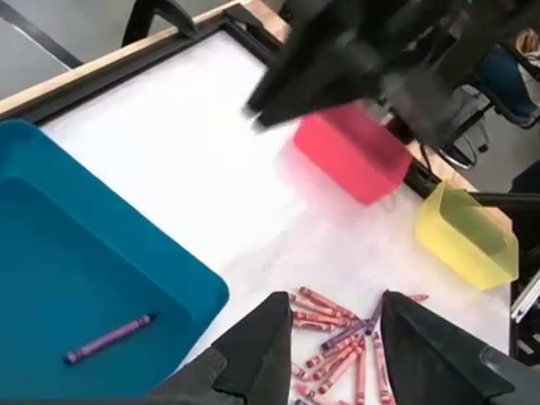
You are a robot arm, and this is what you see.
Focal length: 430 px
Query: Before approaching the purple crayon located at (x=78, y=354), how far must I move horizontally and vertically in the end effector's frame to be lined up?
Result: left: 20.2 cm; down: 16.4 cm
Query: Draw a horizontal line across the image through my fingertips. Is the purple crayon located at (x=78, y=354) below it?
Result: yes
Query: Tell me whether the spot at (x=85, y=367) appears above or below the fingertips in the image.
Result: below
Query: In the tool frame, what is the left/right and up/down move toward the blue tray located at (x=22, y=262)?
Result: left: 26.1 cm; down: 9.4 cm
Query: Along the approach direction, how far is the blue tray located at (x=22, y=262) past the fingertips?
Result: 25.9 cm
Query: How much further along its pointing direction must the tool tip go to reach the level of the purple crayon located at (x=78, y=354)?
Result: 21.7 cm
